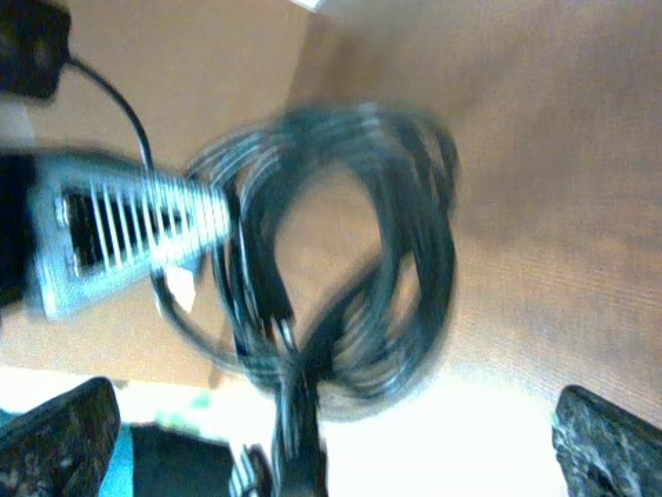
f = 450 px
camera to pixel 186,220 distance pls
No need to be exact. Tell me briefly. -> Roughly 182 millimeters.
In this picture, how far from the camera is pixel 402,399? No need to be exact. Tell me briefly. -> Looks like 346 millimeters.
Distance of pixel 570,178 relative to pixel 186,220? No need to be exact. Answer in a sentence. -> It comes to 215 millimeters.
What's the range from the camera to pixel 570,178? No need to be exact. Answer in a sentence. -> The depth is 258 millimeters.
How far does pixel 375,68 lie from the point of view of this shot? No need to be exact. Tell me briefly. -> 557 millimeters or so.
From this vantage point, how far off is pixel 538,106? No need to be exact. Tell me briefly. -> Looks like 295 millimeters.
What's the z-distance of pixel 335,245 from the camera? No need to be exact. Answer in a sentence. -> I'd estimate 529 millimeters.
